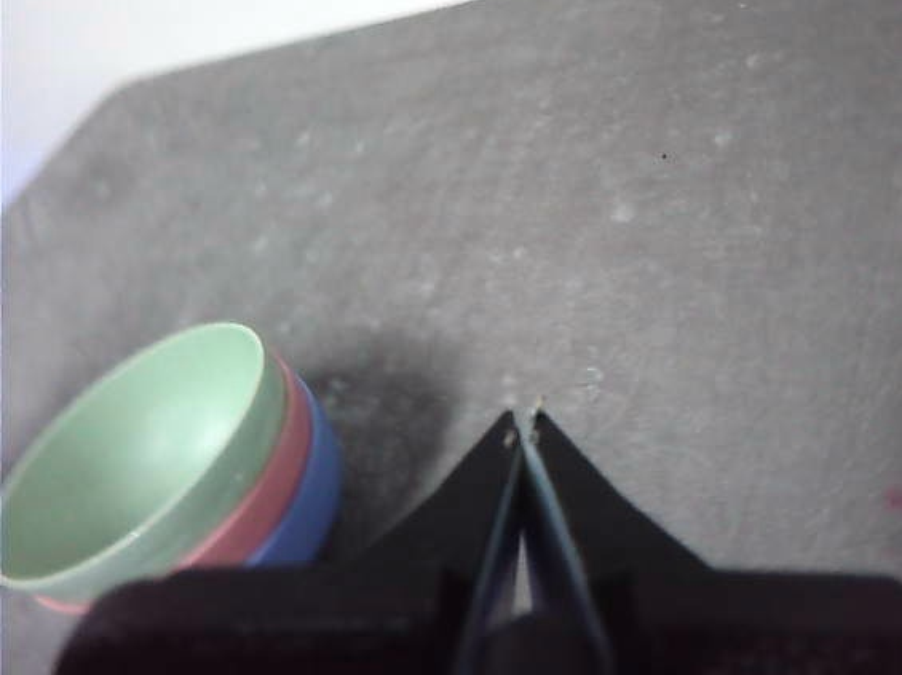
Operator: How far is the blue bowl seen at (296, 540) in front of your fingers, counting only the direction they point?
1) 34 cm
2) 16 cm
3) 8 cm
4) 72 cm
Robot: 2
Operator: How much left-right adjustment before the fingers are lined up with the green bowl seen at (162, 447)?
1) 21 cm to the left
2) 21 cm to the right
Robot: 1
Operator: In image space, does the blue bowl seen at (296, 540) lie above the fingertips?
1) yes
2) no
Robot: 2
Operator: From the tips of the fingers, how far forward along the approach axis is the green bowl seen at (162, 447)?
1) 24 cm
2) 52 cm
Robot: 1
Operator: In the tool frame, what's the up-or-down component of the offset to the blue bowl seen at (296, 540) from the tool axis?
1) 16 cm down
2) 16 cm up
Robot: 1
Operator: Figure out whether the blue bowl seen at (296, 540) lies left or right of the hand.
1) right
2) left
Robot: 2
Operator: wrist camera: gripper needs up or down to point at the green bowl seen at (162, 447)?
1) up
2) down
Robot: 2
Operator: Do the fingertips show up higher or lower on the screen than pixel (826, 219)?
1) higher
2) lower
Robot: 2
